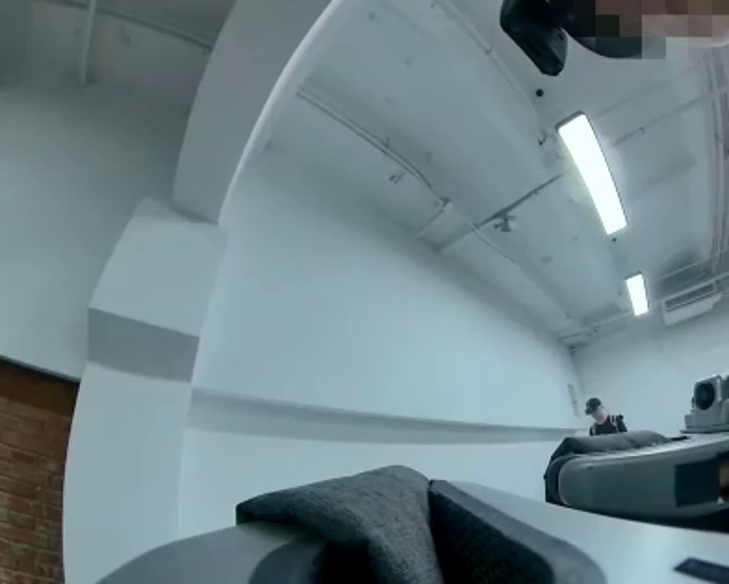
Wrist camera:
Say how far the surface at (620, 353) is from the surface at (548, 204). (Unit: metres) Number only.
3.65

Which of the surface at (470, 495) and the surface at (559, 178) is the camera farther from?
surface at (559, 178)

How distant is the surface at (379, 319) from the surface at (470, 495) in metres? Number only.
1.80

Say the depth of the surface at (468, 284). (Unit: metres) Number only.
2.91

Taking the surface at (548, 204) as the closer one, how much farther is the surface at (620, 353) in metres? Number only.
1.30

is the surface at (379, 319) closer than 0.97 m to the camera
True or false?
false

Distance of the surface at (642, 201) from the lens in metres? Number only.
2.12

